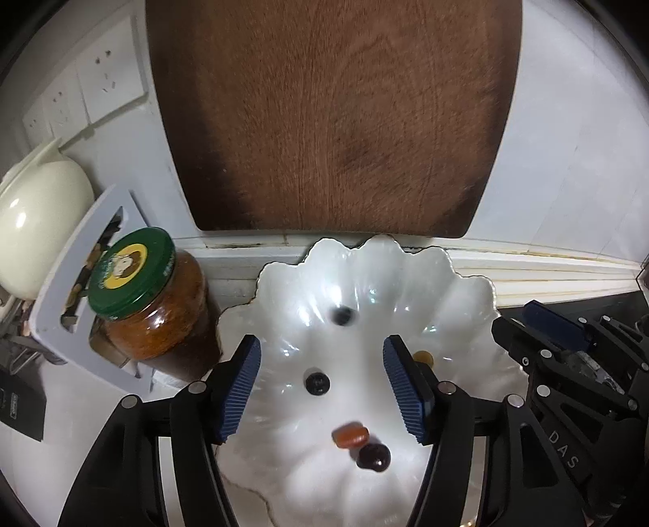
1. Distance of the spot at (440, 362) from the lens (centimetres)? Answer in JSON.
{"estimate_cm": 22.9}
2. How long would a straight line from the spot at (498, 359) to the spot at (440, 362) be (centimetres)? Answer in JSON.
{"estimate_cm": 6.3}
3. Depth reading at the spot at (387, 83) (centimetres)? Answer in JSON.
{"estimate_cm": 12.3}
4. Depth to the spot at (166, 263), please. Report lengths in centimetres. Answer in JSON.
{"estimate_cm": 14.2}
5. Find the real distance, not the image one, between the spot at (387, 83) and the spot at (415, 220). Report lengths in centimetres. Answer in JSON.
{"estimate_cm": 12.0}
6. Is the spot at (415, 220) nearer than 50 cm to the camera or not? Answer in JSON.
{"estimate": true}
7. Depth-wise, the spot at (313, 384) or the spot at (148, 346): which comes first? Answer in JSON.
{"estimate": "spot at (148, 346)"}
